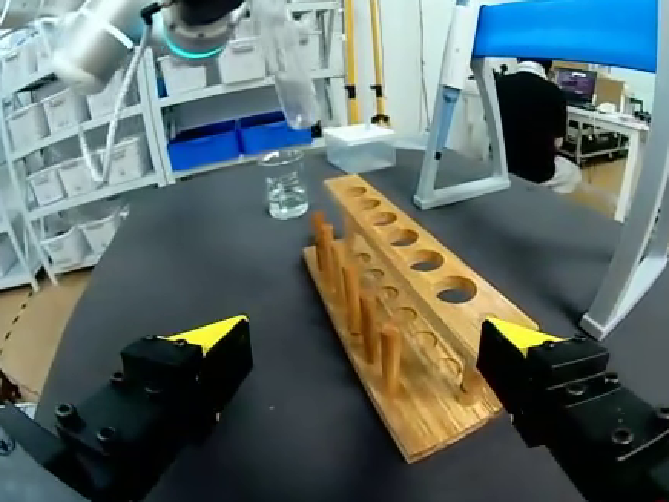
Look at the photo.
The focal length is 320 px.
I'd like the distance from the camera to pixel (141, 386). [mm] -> 78 mm
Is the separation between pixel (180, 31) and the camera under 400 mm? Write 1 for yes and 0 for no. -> 1
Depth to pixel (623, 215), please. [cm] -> 125 cm
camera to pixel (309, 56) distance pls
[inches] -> 62 in
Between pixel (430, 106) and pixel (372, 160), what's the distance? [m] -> 2.31 m
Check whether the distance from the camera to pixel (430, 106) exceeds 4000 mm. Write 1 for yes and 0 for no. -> 0
